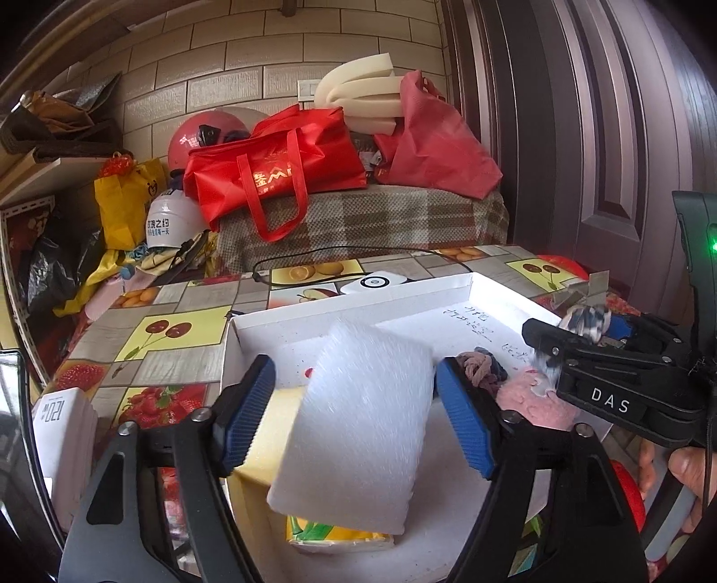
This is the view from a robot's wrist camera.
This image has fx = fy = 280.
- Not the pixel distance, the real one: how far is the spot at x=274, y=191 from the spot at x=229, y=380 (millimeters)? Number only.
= 427
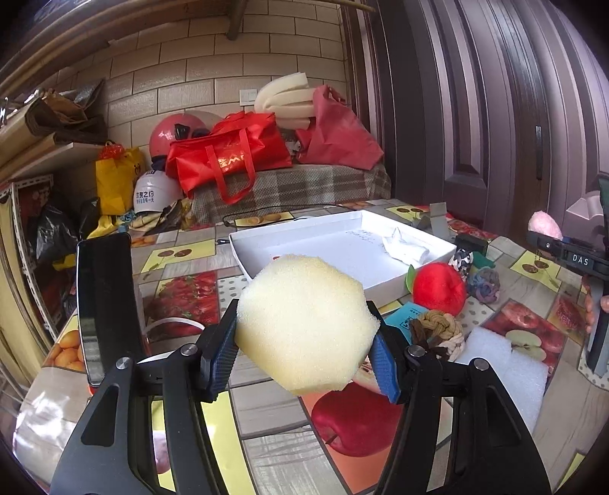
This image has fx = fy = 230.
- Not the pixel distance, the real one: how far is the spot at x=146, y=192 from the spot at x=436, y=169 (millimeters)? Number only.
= 1126
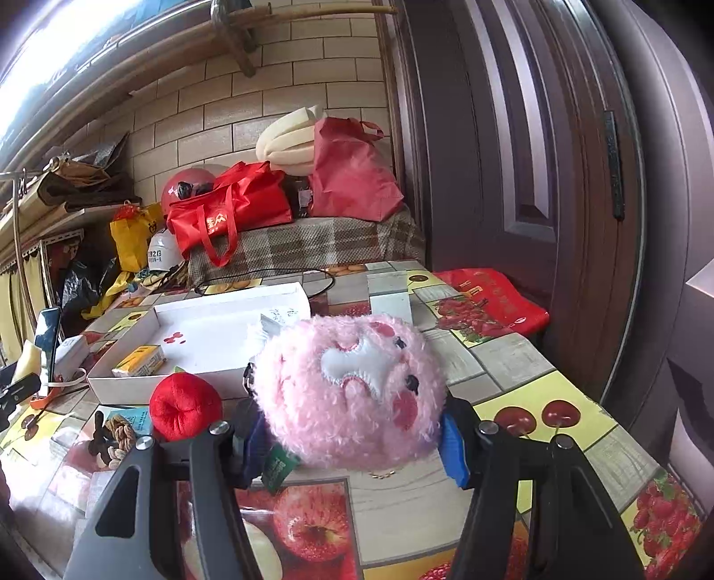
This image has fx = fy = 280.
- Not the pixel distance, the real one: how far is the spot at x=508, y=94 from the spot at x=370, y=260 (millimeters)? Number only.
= 611
